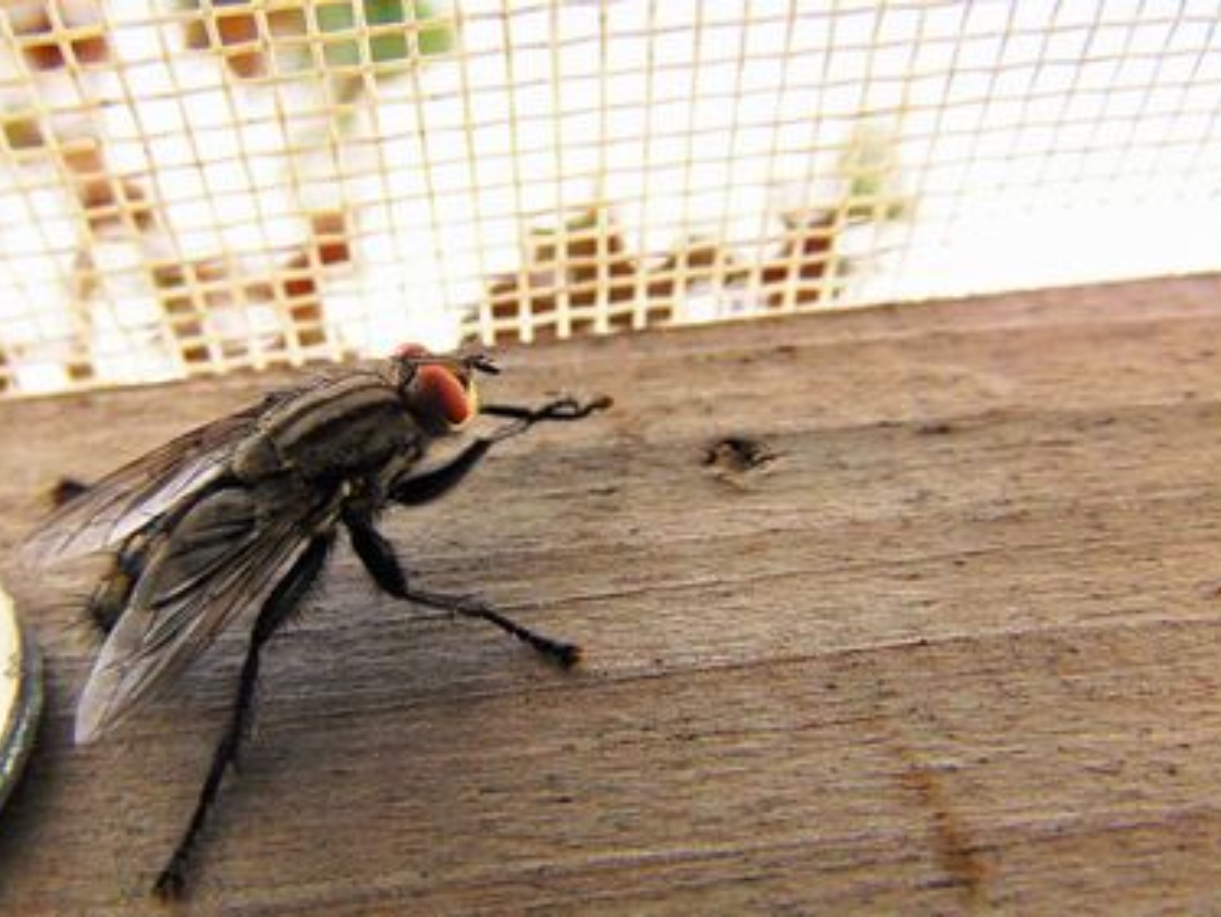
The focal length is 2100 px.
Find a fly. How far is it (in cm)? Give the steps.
Pixel: (272, 530)
Opposite edges: (76, 713), (494, 367)
Size in pixels = sqrt((494 - 76)^2 + (713 - 367)^2) = 543 px
True size: about 1.1 cm
Depth = focal length * true size / size in pixels = 2100 * 1.1 / 543 = 4.3 cm
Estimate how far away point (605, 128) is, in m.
0.048
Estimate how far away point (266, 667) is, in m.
0.040
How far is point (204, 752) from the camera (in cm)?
3.8
